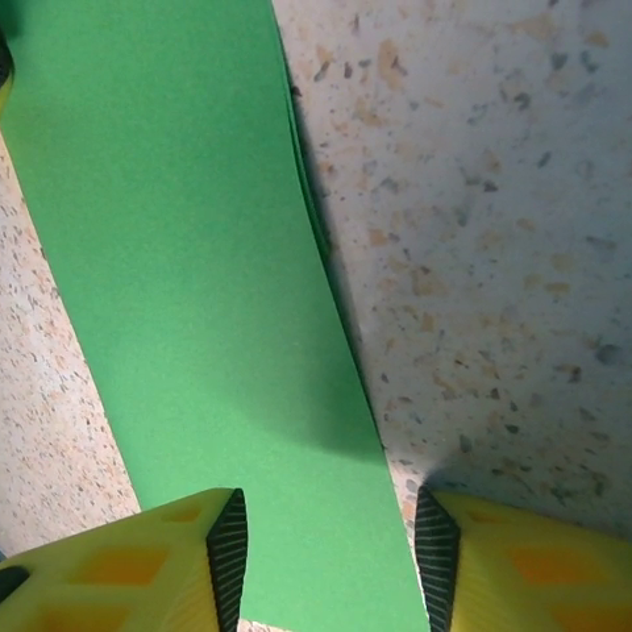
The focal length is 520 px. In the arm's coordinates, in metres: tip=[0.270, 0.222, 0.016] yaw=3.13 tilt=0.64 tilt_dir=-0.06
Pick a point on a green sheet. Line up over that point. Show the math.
Green sheet: pixel (148, 124)
Where the gripper would land: (362, 481)
Error right in the picture ≈ -0.050 m
Error up in the picture ≈ 0.064 m
Picture right, in the arm's axes = (cos(yaw), sin(yaw)) = (cos(3.13), sin(3.13)) = (-1.000, 0.012)
Picture up, in the arm's axes = (-sin(yaw), cos(yaw)) = (-0.012, -1.000)
Move = error right × picture right + error up × picture up = -0.050 × (-1.000, 0.012) + 0.064 × (-0.012, -1.000) = (0.049, -0.065) m
Goal = tip + move = (0.270, 0.222) + (0.049, -0.065) = (0.319, 0.157) m
Distance to move = √(0.049² + (-0.065)²) = 0.081 m
Already lined up (within 0.02 m)? 0.081 ≥ 0.02, so no
